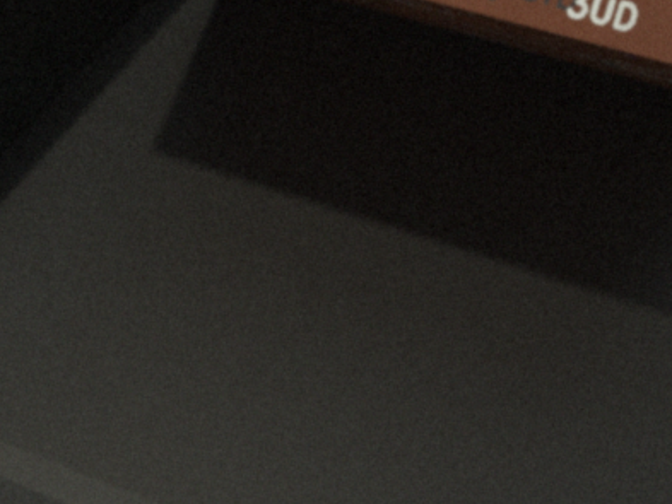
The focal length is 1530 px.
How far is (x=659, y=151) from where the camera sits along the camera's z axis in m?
0.66

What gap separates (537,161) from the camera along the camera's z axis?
0.65 metres

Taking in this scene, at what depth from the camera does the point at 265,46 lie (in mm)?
713

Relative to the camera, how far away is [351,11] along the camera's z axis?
731mm

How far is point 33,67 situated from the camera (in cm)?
66.6

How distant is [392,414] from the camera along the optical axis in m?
0.56
